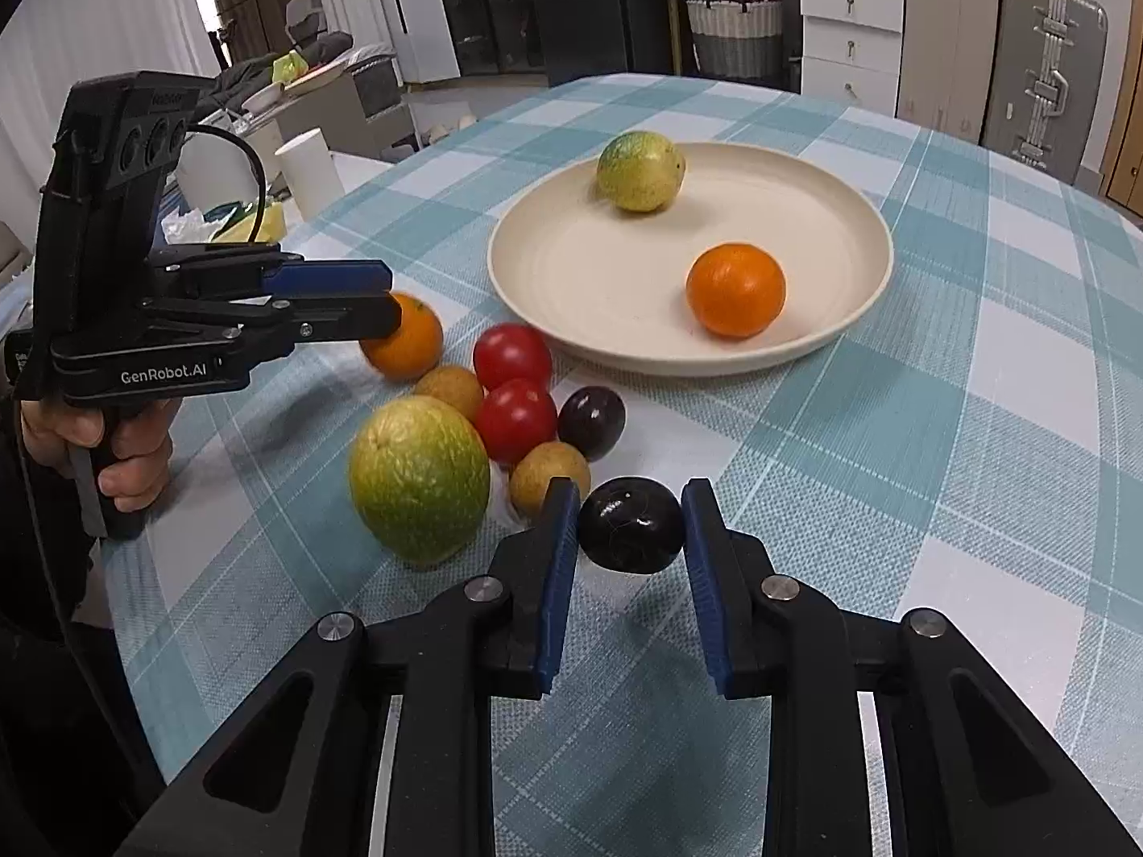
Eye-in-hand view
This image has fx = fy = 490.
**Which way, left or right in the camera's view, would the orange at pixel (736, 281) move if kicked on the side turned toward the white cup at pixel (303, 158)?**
Right.

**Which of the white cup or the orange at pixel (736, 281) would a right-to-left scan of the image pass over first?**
The orange.

